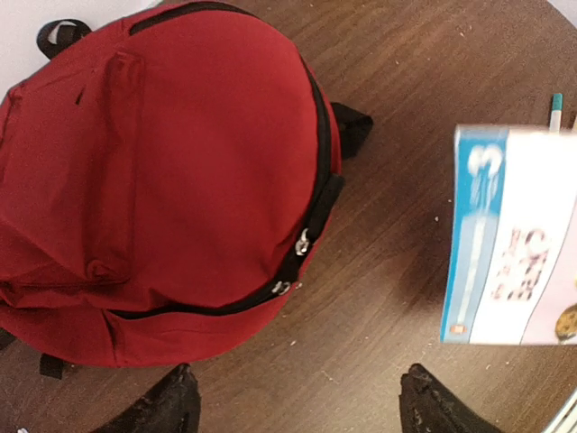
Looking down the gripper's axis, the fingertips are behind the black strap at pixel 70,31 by 26.5 cm.
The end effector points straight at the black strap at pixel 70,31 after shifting 28.6 cm left and 20.4 cm up.
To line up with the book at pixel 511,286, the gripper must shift right.
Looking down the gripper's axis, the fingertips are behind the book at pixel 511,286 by 5.6 cm.
